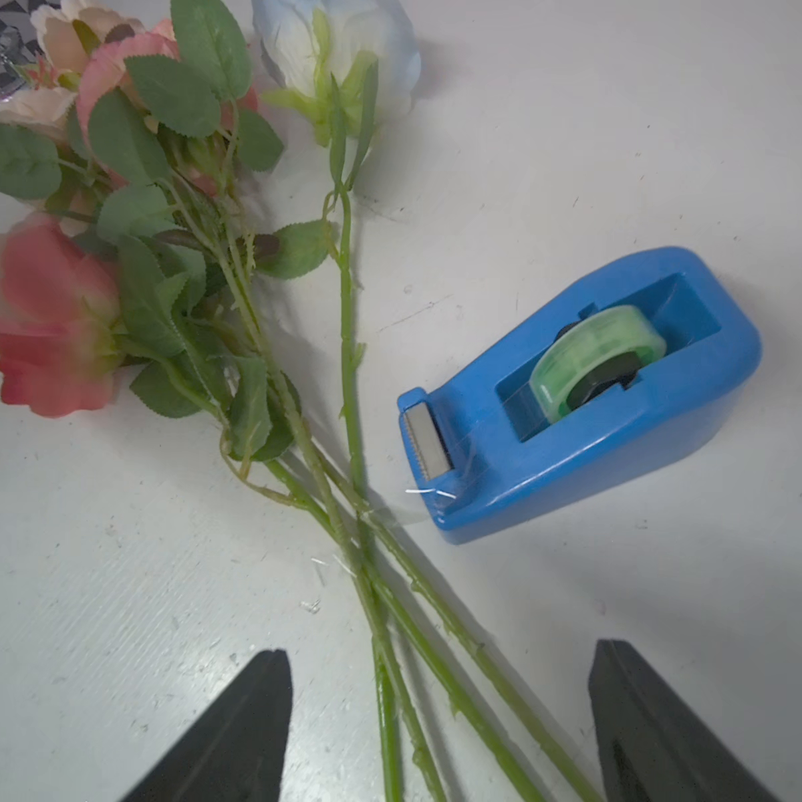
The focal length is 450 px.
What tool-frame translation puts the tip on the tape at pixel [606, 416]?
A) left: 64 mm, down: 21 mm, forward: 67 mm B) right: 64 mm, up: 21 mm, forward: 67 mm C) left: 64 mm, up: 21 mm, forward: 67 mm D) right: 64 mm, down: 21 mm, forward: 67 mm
B

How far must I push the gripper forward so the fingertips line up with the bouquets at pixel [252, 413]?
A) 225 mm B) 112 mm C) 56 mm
B

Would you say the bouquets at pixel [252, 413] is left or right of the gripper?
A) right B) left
B

